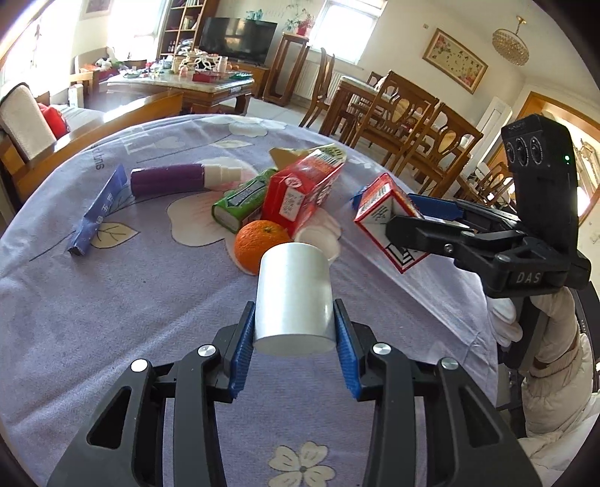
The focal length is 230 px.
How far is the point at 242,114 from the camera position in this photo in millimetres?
1996

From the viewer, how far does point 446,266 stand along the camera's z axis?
24.3 centimetres

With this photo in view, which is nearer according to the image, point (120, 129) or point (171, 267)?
point (171, 267)

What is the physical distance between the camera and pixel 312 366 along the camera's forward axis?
13.3 cm

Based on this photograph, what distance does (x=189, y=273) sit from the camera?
0.15 meters

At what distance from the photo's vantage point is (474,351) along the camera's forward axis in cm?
17.2

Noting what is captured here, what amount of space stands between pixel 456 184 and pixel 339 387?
3.58 m

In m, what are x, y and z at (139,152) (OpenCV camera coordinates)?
(-0.180, -0.114, 0.208)

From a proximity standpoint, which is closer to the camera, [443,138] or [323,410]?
[323,410]

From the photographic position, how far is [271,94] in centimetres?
275.0

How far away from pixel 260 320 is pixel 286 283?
2.1 cm

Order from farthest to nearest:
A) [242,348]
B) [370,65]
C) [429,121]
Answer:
1. [370,65]
2. [429,121]
3. [242,348]

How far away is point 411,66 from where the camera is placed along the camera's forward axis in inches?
87.00

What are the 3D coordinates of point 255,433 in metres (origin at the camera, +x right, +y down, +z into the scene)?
(-0.022, 0.100, 0.097)

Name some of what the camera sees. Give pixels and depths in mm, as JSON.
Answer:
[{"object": "white paper cup", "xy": [294, 296], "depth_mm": 101}, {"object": "flat white disc", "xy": [319, 232], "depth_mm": 212}, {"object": "green carton", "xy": [240, 202], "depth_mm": 180}, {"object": "purple tablecloth", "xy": [113, 300], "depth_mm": 115}, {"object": "purple tube", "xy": [169, 180], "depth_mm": 179}, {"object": "blue wrapper", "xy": [98, 214], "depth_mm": 138}]

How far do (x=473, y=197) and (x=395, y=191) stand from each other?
2.70 metres

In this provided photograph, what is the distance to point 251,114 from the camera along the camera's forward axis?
2.23 metres

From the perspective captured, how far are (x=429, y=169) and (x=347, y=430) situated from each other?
2058 millimetres
